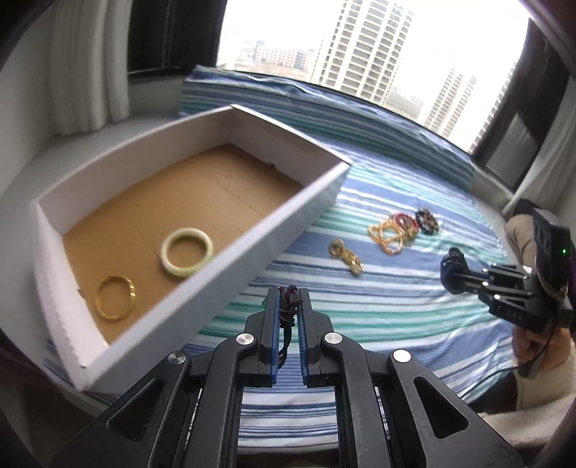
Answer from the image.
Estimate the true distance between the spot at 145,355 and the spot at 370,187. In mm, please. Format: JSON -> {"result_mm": 548}
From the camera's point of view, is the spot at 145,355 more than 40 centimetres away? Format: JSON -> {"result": false}
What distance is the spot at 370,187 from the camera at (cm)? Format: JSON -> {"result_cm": 51.5}
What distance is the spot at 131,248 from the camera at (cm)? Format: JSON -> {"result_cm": 27.5}
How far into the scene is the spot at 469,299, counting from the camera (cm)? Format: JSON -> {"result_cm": 36.0}
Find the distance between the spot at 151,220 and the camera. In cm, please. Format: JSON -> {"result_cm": 31.4}
